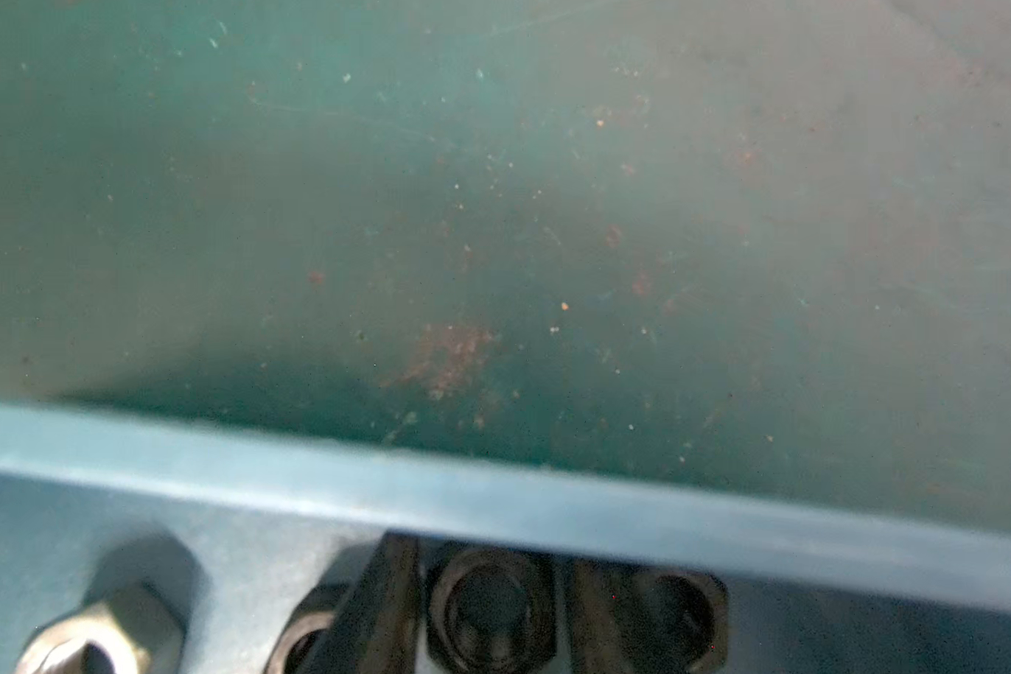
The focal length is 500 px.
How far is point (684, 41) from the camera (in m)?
0.126
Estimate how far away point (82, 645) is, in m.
0.097
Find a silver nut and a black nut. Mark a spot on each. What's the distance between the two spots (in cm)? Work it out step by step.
Silver nut: pixel (96, 669), depth: about 9.8 cm
Black nut: pixel (489, 589), depth: about 9.7 cm
Offset in the image plane: about 8.0 cm
Depth offset = 9.8 - 9.7 = 0.1 cm
Distance = sqrt(offset in the image plane^2 + depth offset^2) = sqrt(8.0^2 + 0.1^2) = 8.0 cm
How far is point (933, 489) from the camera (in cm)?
10.6
